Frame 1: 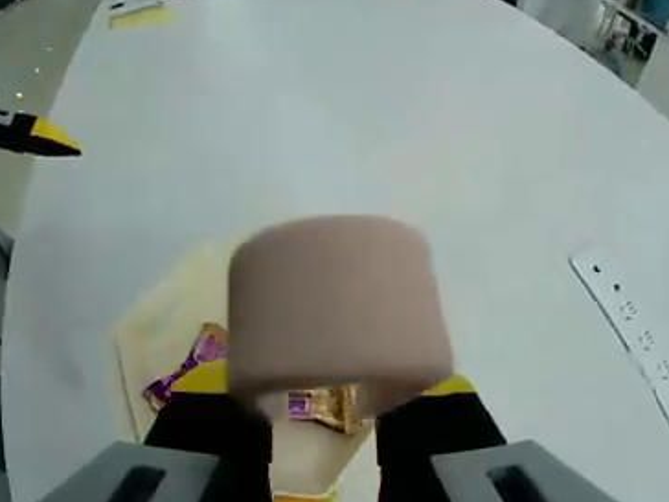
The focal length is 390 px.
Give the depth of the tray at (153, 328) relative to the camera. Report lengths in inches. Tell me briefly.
Roughly 11.3 in.
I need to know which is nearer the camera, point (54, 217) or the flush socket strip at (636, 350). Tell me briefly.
Going with the flush socket strip at (636, 350).
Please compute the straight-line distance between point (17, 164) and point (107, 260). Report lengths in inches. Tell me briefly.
roughly 81.2 in
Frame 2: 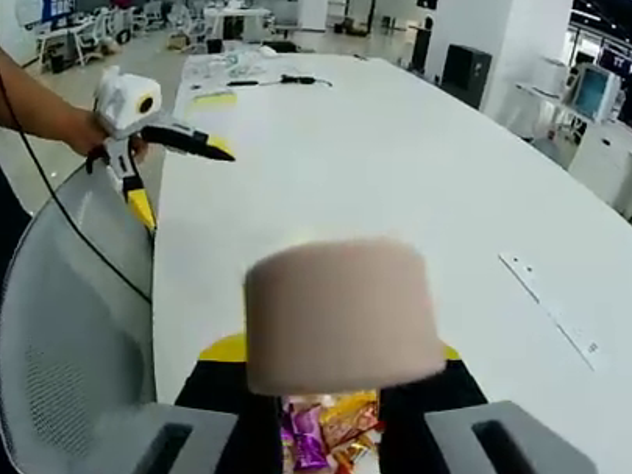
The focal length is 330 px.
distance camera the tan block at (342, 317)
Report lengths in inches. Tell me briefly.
Somewhere near 2.4 in.
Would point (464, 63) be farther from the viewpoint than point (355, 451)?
Yep
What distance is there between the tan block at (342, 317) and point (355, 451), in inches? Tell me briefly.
About 12.3 in apart.
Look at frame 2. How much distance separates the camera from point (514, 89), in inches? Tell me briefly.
Looks like 96.5 in.
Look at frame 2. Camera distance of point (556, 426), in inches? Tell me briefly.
Approximately 11.6 in.
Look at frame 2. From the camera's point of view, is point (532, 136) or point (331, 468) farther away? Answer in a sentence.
It's point (532, 136).
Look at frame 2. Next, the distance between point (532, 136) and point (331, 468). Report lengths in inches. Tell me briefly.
Best guess: 146.6 in.
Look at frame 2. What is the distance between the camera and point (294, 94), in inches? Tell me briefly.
Approximately 43.2 in.
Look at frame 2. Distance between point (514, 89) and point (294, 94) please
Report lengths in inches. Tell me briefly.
98.7 in
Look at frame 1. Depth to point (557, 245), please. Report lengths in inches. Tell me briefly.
Maybe 15.1 in.
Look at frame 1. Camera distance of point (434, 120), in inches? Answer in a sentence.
I'd estimate 19.7 in.
